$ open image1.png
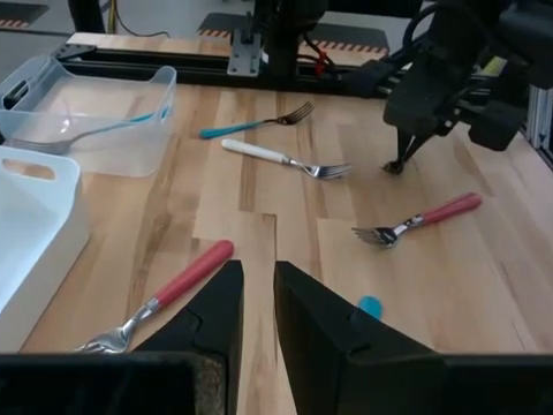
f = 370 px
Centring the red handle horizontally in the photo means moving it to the right.
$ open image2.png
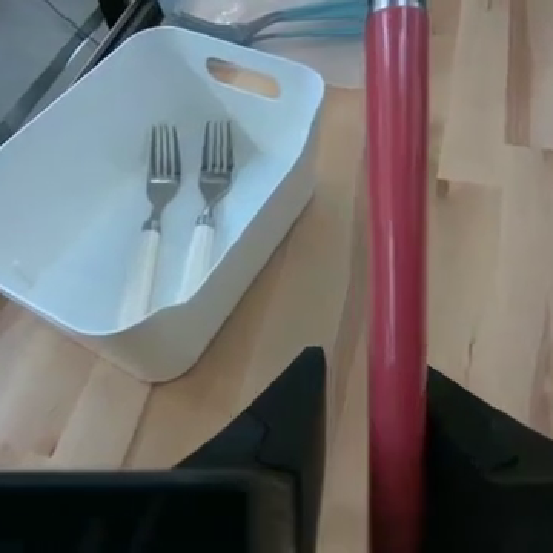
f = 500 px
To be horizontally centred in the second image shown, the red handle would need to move left.
